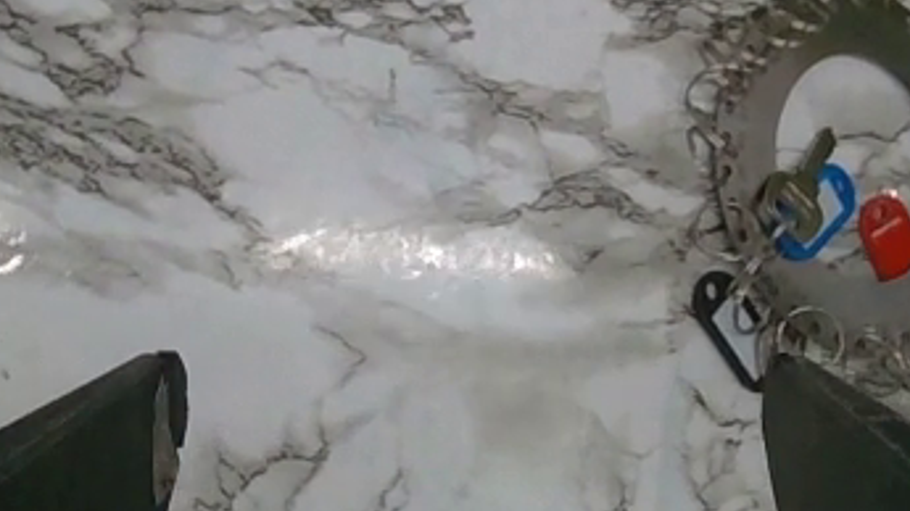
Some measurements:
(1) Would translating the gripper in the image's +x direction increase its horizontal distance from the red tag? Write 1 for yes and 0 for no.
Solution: 0
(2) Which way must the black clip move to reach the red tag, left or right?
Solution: right
